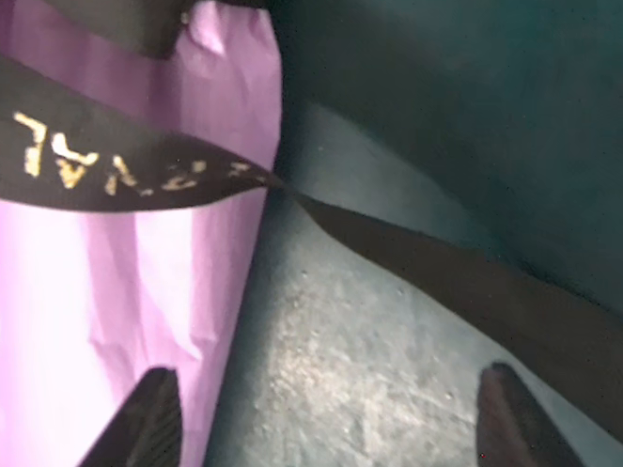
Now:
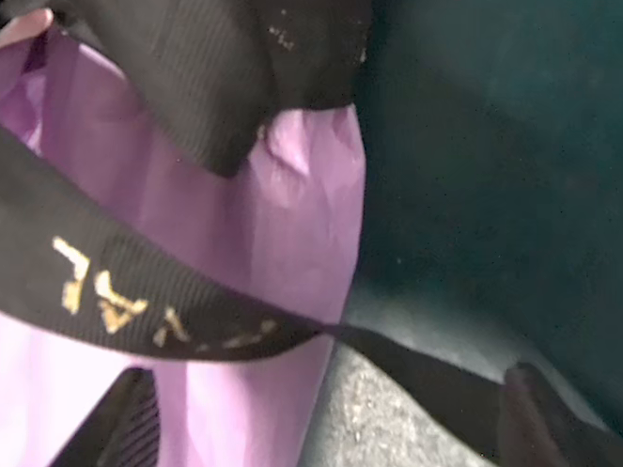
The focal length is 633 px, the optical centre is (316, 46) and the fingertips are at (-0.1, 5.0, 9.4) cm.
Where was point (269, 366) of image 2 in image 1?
[207, 212]
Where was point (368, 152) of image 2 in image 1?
[283, 54]
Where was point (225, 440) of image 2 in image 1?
[172, 281]
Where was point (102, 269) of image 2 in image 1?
[58, 131]
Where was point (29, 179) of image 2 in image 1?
out of view
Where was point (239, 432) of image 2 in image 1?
[184, 271]
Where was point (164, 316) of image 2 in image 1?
[113, 164]
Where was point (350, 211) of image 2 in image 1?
[269, 98]
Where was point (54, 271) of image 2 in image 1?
[16, 142]
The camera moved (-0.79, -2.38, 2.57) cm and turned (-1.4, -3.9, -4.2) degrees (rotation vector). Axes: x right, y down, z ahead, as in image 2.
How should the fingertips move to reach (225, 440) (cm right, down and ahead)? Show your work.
Match in image 1: (172, 281)
Lens distortion: small
Without the rotation = (172, 281) rotated by (1.4, 3.9, 4.2) degrees = (202, 251)
Shift in y = 251 − 440 = -189 px
Pixels from centre = 251 − 46 = 205 px
Depth = (focal length × move down − pixels from centre × move ahead) / shift = (633 × (-2.38) − 205 × 2.57) / (-189) = (-1506.54 − 526.85) / (-189) = -2033.39 / (-189) = 10.8 cm
Right of the camera ≈ -1.6 cm
Down from the camera ≈ 6.3 cm
Offset = (right, down, depth) − fingertips = (-1.6, 6.3, 10.8) − (-0.1, 5.0, 9.4) = (-1.5, 1.3, 1.4) cm
Would closing now pinch that exact spot? maybe
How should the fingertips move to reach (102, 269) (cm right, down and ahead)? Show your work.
Match in image 1: (58, 131)
Lens distortion: small
Without the rotation = (58, 131) rotated by (1.4, 3.9, 4.2) degrees = (103, 96)
Shift in y = 96 − 269 = -173 px
Pixels from centre = 96 − 46 = 50 px
Depth = (focal length × move down − pixels from centre × move ahead) / shift = (633 × (-2.38) − 50 × 2.57) / (-173) = (-1506.54 − 128.5) / (-173) = -1635.04 / (-173) = 9.5 cm
Right of the camera ≈ -3.2 cm
Down from the camera ≈ 3.1 cm
Offset = (right, down, depth) − fingertips = (-3.2, 3.1, 9.5) − (-0.1, 5.0, 9.4) = (-3.1, -1.9, 0.1) cm
Would closing now pinch that exact spot? maybe
